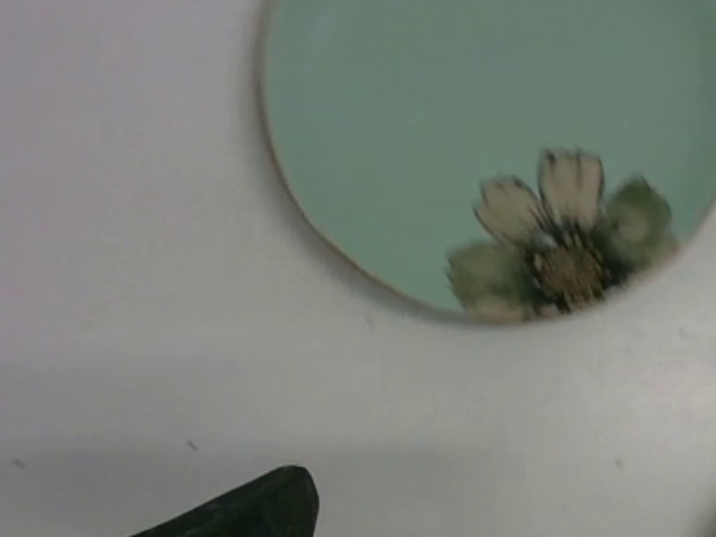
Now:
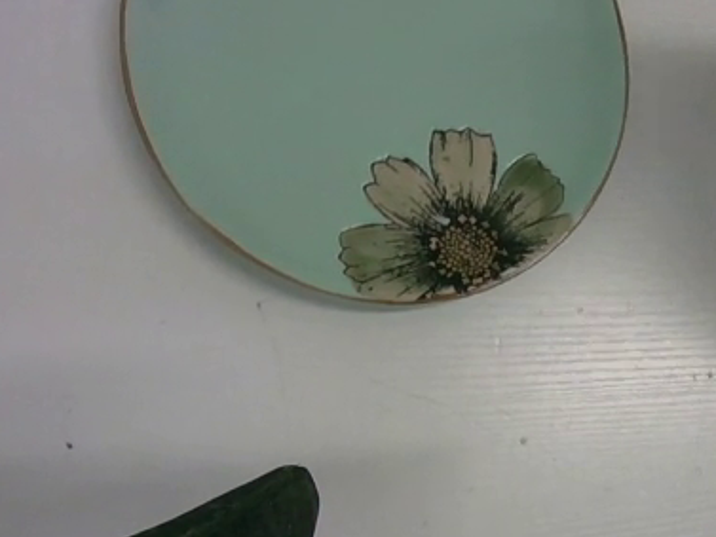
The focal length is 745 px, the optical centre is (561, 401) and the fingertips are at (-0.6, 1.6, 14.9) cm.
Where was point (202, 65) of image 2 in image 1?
[327, 85]
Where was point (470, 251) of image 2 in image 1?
[574, 271]
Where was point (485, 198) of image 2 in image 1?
[590, 219]
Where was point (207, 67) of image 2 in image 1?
[332, 87]
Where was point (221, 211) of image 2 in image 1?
[337, 226]
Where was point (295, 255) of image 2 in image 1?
[402, 270]
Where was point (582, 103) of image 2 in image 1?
[692, 125]
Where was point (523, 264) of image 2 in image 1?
[626, 285]
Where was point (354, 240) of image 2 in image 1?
[460, 257]
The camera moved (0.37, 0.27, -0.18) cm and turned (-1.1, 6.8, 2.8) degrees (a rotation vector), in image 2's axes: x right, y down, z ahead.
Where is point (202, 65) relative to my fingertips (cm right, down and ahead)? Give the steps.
In image 1: (327, 85)
Lens distortion: small
Corrected for the turn = (327, 85) rotated by (1.1, -6.8, -2.8) degrees = (206, 67)
Shift in x = 206 - 202 = 4 px, too small to triangulate
Estimated depth ≈ 28.2 cm
Right of the camera ≈ -13.8 cm
Down from the camera ≈ -12.9 cm
Offset = (right, down, depth) - fingertips = (-13.8, -12.9, 28.2) - (-0.6, 1.6, 14.9) = (-13.2, -14.5, 13.3) cm
Between the fingers? no
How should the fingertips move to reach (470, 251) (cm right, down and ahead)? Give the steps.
In image 1: (574, 271)
Lens distortion: small
Corrected for the turn = (574, 271) rotated by (1.1, -6.8, -2.8) degrees = (478, 257)
Shift in x = 478 - 470 = 8 px, too small to triangulate
Estimated depth ≈ 30.7 cm
Right of the camera = (x - centre x) · depth / focal length = (470 - 561) · 30.7 / 745 = -3.7 cm
Down from the camera = (y - centre y) · depth / focal length = (251 - 401) · 30.7 / 745 = -6.2 cm
Offset = (right, down, depth) - fingertips = (-3.7, -6.2, 30.7) - (-0.6, 1.6, 14.9) = (-3.1, -7.8, 15.8) cm
Between the fingers? no
